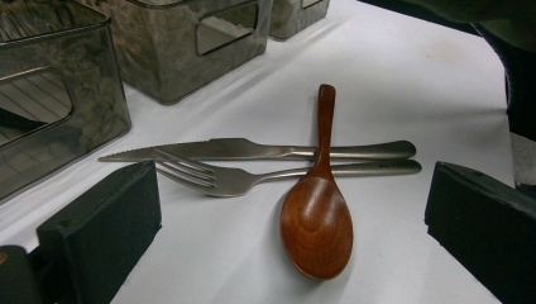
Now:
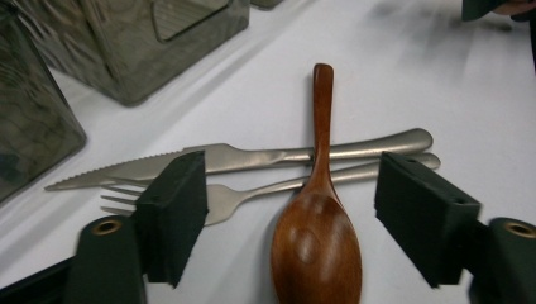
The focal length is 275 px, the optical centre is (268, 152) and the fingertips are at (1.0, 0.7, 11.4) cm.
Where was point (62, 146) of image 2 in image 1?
[112, 129]
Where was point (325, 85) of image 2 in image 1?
[328, 101]
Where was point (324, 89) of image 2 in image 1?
[327, 103]
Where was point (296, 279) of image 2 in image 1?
[300, 240]
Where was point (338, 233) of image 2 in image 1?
[335, 210]
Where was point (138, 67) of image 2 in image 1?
[178, 74]
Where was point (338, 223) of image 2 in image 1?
[335, 204]
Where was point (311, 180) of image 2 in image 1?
[314, 169]
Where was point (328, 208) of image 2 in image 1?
[327, 189]
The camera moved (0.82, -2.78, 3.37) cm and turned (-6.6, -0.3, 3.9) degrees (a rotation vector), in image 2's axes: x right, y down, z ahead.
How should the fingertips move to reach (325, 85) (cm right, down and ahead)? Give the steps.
In image 1: (328, 101)
Lens distortion: small
With the camera's turn undone = (328, 101) rotated by (6.6, 0.3, -3.9) degrees = (326, 63)
Disparity in y = 63 - 85 = -22 px
Pixels from centre = 63 - 152 = -89 px
Depth = (focal length * move down - pixels from centre * move ahead) / disparity = (275 * (-2.78) - (-89) * 3.37) / (-22) = (-764.5 - (-299.93)) / (-22) = -464.57 / (-22) = 21.1 cm
Right of the camera = (x - centre x) * depth / focal length = (325 - 268) * 21.1 / 275 = 4.4 cm
Down from the camera = (y - centre y) * depth / focal length = (85 - 152) * 21.1 / 275 = -5.1 cm
Offset = (right, down, depth) - fingertips = (4.4, -5.1, 21.1) - (1.0, 0.7, 11.4) = (3.4, -5.8, 9.7) cm
If I closed now, would that point be between the fingertips? no
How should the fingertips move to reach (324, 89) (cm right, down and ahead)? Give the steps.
In image 1: (327, 103)
Lens distortion: small
With the camera's turn undone = (327, 103) rotated by (6.6, 0.3, -3.9) degrees = (326, 65)
Disparity in y = 65 - 89 = -24 px
Pixels from centre = 65 - 152 = -87 px
Depth = (focal length * move down - pixels from centre * move ahead) / disparity = (275 * (-2.78) - (-87) * 3.37) / (-24) = (-764.5 - (-293.19)) / (-24) = -471.31 / (-24) = 19.6 cm
Right of the camera = (x - centre x) * depth / focal length = (324 - 268) * 19.6 / 275 = 4.0 cm
Down from the camera = (y - centre y) * depth / focal length = (89 - 152) * 19.6 / 275 = -4.5 cm
Offset = (right, down, depth) - fingertips = (4.0, -4.5, 19.6) - (1.0, 0.7, 11.4) = (3.0, -5.2, 8.2) cm
If I closed now, would that point be between the fingertips? no
